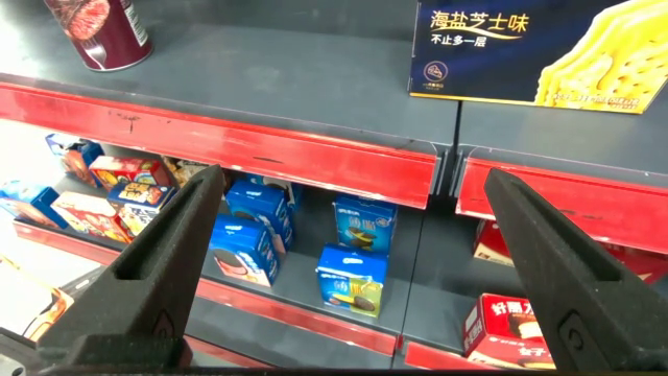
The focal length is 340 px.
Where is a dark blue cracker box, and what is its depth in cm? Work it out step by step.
Location: (351, 271)
Edges: (317, 272), (382, 286)
Size in the image = √((382 − 317)² + (286 − 272)²) = 66 px
Physical size ≈ 9.4 cm
Depth = focal length × physical size / size in the image = 340 × 9.4 / 66 = 48.4 cm
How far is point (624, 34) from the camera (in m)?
0.20
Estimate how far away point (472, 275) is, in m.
0.59
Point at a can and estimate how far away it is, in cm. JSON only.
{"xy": [102, 27], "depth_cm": 30.3}
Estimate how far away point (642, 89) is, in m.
0.21
